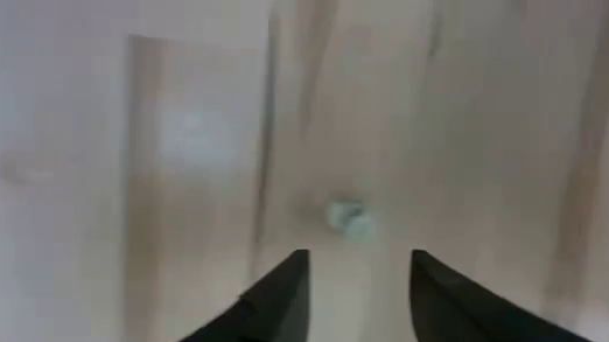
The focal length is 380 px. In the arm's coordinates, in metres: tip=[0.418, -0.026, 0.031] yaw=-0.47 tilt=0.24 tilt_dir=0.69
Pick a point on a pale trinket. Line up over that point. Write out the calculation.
Pale trinket: pixel (347, 218)
Where the gripper would land: (351, 246)
Error right in the image ≈ -0.002 m
Error up in the image ≈ 0.010 m
Image right, in the arm's axes = (cos(yaw), sin(yaw)) = (cos(-0.47), sin(-0.47)) = (0.892, -0.453)
Image up, in the arm's axes = (-sin(yaw), cos(yaw)) = (0.453, 0.892)
Move = error right * image right + error up * image up = -0.002 * (0.892, -0.453) + 0.010 * (0.453, 0.892) = (0.003, 0.010) m
Goal = tip + move = (0.418, -0.026) + (0.003, 0.010) = (0.421, -0.016) m
Length of the move = sqrt(0.003^2 + 0.010^2) = 0.010 m
Lined up before moving (within 0.02 m)? 0.010 < 0.02, so yes
